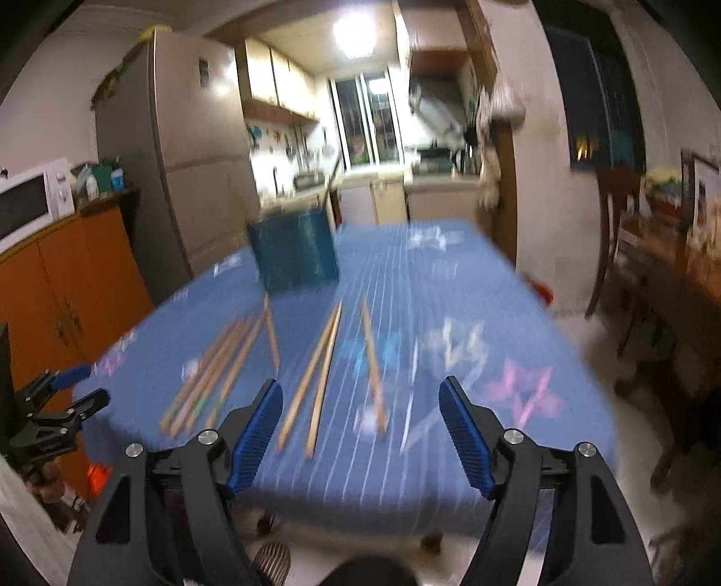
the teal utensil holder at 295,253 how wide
Approximately 14.3 centimeters

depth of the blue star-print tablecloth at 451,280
Approximately 42.1 centimeters

